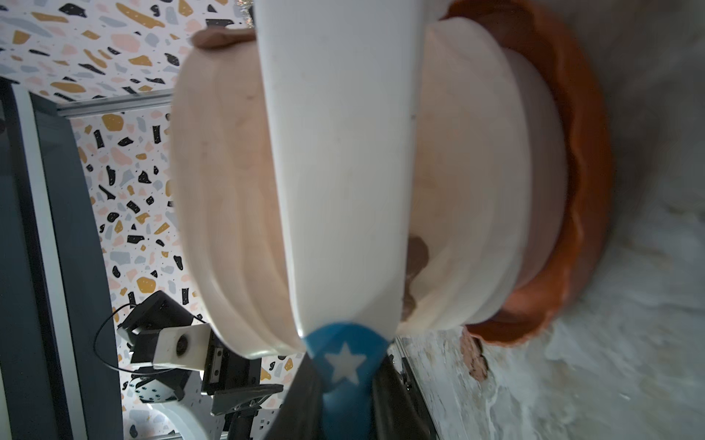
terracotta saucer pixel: 575,151
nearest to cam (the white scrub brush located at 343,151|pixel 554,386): the white scrub brush located at 343,151
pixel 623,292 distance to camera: 10 cm
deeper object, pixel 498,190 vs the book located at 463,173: no book in this image
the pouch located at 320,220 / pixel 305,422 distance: pouch not visible
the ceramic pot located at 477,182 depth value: 10 cm
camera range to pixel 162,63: 64 cm
